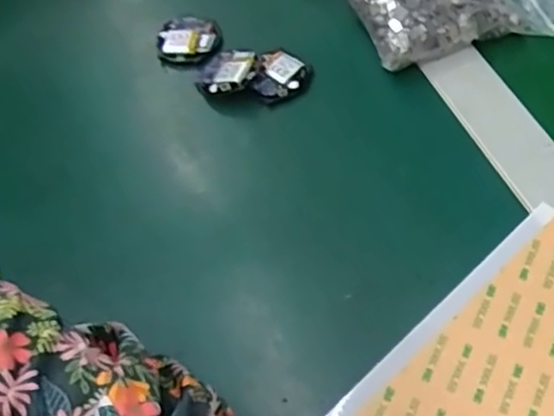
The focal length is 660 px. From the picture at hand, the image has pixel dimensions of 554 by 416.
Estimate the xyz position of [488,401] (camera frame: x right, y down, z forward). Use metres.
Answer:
(0.100, 0.092, 0.301)

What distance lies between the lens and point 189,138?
43.8cm

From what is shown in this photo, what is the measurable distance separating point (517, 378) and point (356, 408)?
0.261 feet

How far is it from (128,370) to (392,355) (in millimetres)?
129

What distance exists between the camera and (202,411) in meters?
0.27

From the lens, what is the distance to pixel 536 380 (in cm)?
30.2

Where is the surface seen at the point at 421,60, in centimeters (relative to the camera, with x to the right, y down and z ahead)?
(9.5, -9.6, 42.8)

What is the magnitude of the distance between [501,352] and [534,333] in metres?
0.02

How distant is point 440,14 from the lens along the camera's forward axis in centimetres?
41.9

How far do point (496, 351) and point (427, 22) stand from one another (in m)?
0.22

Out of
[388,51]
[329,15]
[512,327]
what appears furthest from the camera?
[329,15]

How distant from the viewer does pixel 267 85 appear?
44.1 cm

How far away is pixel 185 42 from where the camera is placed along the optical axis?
479 millimetres

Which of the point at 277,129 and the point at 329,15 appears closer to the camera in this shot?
the point at 277,129

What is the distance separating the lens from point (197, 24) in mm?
484

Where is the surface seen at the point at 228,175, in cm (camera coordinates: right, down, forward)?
(-2.8, -2.0, 42.0)

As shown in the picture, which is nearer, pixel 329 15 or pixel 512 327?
pixel 512 327

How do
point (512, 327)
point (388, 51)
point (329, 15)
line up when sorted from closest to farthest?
point (512, 327), point (388, 51), point (329, 15)

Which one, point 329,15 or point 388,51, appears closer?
point 388,51

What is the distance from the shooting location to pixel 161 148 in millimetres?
443

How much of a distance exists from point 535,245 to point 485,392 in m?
0.09

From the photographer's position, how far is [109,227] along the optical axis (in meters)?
0.42

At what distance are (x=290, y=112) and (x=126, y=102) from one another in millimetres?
122
